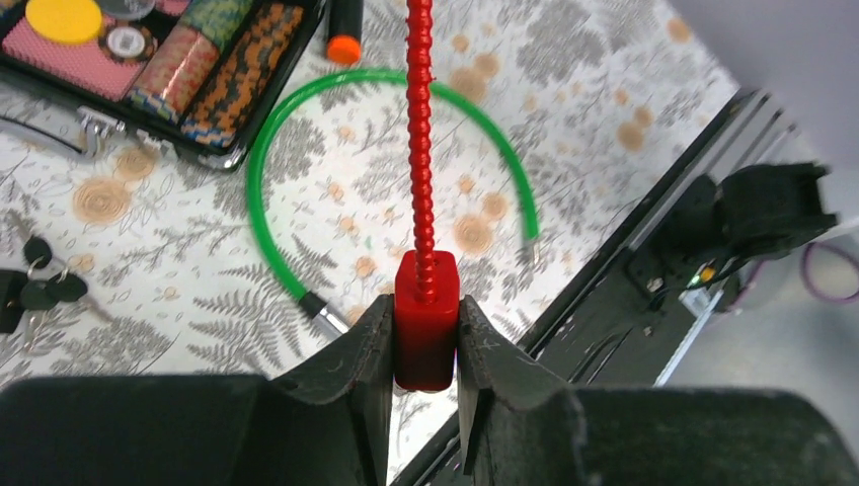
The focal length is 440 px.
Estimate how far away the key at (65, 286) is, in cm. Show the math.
Actual size ≈ 2.4 cm
Opposite edges: (54, 275), (78, 299)
Apparent size = √((78 - 54)² + (299 - 275)²) = 34 px
Distance = focal length · actual size / apparent size = 440 · 2.4 / 34 = 31.1 cm
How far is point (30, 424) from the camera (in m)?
0.032
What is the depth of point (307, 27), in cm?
40.9
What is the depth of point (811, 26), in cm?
56.4
